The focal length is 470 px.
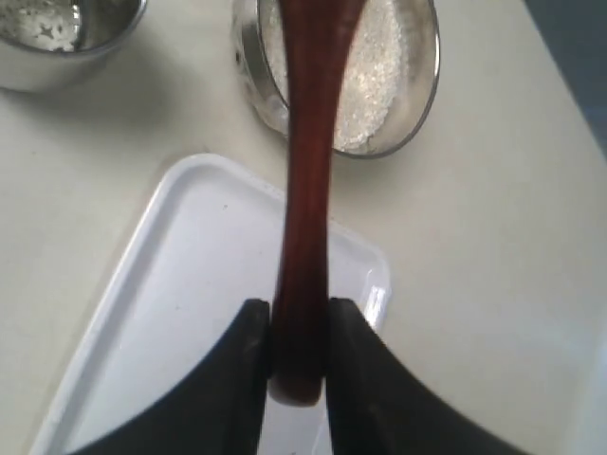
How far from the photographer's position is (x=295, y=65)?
8.7 cm

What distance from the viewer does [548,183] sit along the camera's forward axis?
529 millimetres

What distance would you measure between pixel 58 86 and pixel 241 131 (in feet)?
0.345

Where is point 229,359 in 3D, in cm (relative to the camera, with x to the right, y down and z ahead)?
(-1.3, 2.8, 8.6)

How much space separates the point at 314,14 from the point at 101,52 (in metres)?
0.111

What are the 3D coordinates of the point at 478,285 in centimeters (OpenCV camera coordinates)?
(16.8, 7.5, 44.9)

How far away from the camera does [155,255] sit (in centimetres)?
25.5

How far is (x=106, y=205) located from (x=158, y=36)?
94mm

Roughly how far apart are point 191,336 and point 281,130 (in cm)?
12.8

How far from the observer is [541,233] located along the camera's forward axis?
521 millimetres

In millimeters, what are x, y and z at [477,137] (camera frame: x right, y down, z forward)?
(165, -66, 442)

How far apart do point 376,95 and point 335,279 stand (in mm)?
130

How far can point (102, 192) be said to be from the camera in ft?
0.781

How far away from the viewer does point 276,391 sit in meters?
0.107

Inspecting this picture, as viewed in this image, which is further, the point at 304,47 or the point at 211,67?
the point at 211,67

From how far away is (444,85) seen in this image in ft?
1.343

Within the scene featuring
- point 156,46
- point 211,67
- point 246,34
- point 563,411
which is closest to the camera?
point 246,34

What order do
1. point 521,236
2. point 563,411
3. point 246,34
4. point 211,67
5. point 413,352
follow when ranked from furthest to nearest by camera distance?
point 563,411 → point 521,236 → point 413,352 → point 211,67 → point 246,34

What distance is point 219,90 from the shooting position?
27.6 cm

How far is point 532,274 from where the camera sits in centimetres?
51.2

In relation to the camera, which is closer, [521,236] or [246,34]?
[246,34]

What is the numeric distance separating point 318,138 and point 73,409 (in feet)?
0.701

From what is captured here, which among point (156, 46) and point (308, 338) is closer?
point (308, 338)
